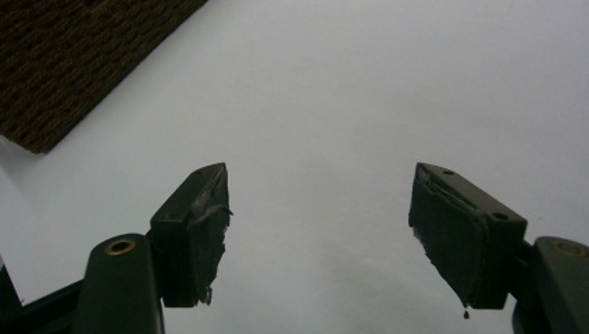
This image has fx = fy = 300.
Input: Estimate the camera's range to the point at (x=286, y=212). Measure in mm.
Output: 205 millimetres
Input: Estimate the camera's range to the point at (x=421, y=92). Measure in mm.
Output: 219 millimetres
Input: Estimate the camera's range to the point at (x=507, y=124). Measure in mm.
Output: 187 millimetres
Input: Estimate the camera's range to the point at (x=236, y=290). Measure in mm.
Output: 188 millimetres
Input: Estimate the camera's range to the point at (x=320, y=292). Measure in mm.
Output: 172 millimetres
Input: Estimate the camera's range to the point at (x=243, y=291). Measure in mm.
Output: 186 millimetres
